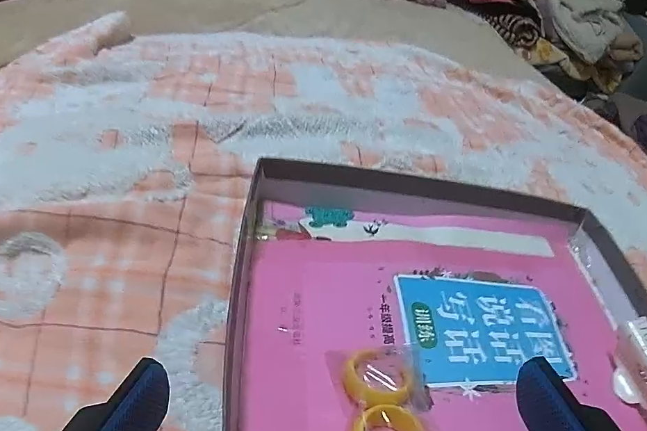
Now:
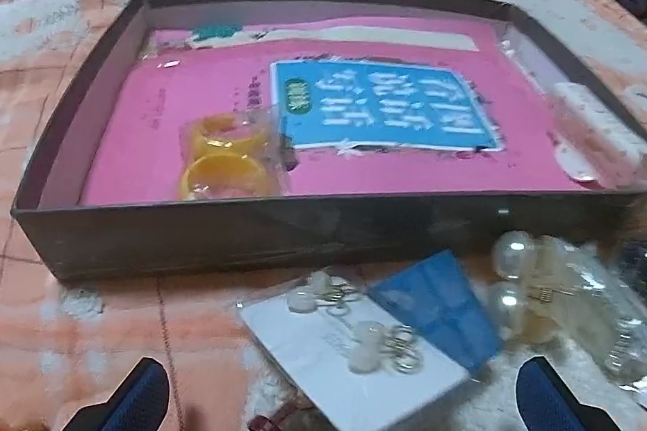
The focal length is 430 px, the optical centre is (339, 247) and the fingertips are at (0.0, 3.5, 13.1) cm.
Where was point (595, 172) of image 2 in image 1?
[641, 398]
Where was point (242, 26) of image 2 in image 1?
[353, 212]
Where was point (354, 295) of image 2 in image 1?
out of view
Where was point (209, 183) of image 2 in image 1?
out of view
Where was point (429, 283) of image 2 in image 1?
out of view
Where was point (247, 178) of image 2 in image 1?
out of view
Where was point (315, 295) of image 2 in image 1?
out of view
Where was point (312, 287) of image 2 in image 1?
out of view
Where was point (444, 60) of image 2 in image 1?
[529, 272]
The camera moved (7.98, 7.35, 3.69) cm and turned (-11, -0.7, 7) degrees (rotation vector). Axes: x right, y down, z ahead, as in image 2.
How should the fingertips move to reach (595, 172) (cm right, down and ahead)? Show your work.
Match in image 1: (641, 398)
Lens distortion: too large to triangulate
Estimated depth ≈ 20.2 cm
Right of the camera ≈ 14.0 cm
Down from the camera ≈ -4.1 cm
Offset = (right, down, depth) - fingertips = (14.0, -4.1, 20.2) - (0.0, 3.5, 13.1) = (14.0, -7.6, 7.1) cm
If I closed now, would that point be between the fingertips? no
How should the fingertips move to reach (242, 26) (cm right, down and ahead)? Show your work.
Match in image 1: (353, 212)
Lens distortion: too large to triangulate
Estimated depth ≈ 28.2 cm
Right of the camera ≈ -7.2 cm
Down from the camera ≈ -16.3 cm
Offset = (right, down, depth) - fingertips = (-7.2, -16.3, 28.2) - (0.0, 3.5, 13.1) = (-7.2, -19.8, 15.1) cm
If I closed now, would that point be between the fingertips? no
